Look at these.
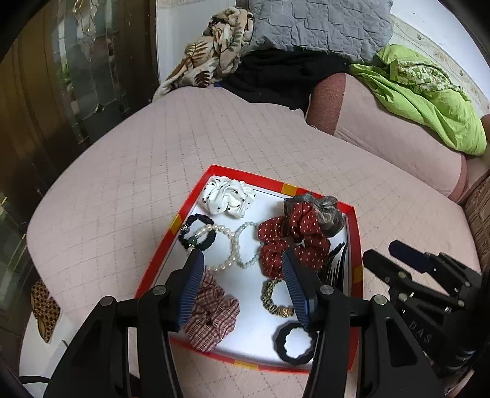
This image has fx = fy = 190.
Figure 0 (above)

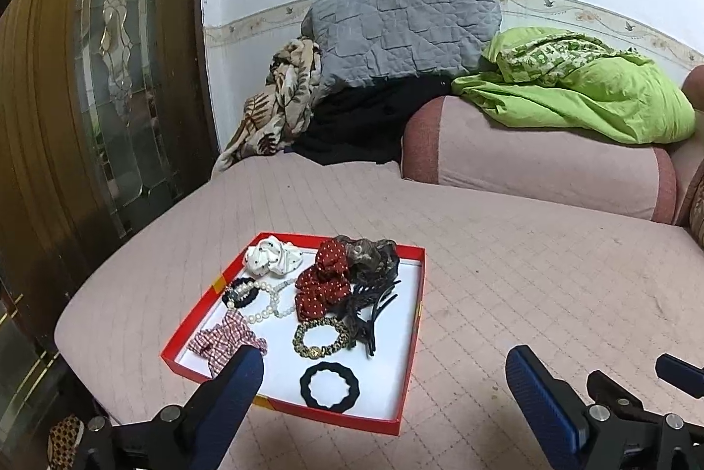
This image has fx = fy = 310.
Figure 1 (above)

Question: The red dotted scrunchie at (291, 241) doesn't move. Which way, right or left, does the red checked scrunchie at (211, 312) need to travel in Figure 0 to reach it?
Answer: right

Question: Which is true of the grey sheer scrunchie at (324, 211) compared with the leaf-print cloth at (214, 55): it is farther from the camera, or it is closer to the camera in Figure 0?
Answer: closer

